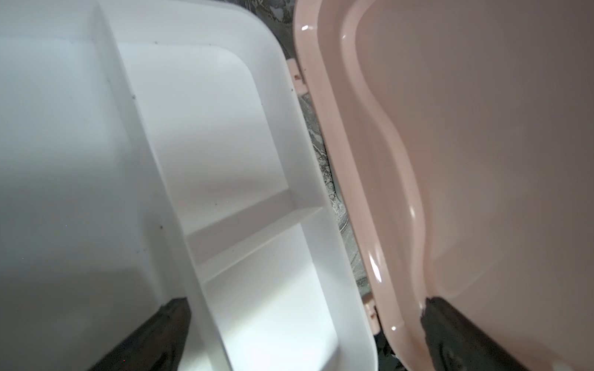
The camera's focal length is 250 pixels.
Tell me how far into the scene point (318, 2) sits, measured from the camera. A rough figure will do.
13 cm
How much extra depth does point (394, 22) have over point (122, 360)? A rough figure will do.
5 cm
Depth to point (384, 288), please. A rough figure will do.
18 cm
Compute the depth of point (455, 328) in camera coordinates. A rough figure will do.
8 cm
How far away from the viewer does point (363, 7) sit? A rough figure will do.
13 cm
